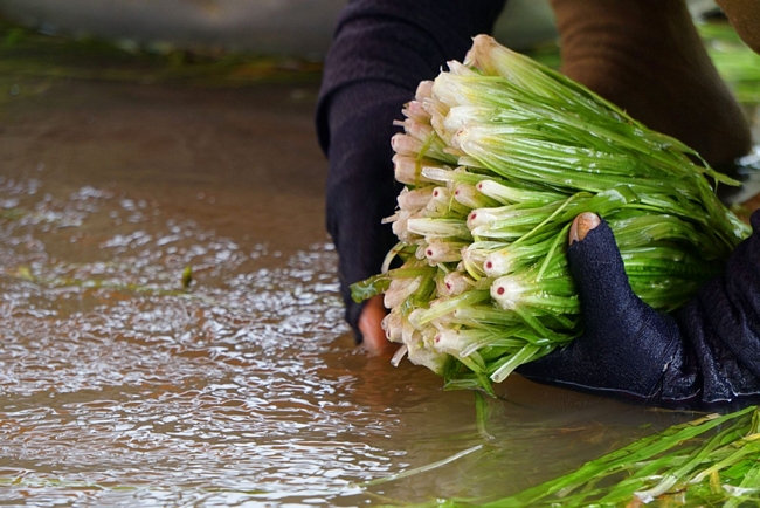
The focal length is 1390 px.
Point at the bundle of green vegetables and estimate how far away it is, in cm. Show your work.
Location: (525, 207)
Edges: (353, 288), (697, 155)
Size in the image = sqrt((697 - 353)^2 + (288 - 155)^2) = 369 px
Physical size ≈ 20.0 cm
Depth = focal length * physical size / size in the image = 1390 * 20.0 / 369 = 75.3 cm
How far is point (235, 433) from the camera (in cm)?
74.0
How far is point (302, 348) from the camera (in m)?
0.875
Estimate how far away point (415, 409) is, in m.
0.764
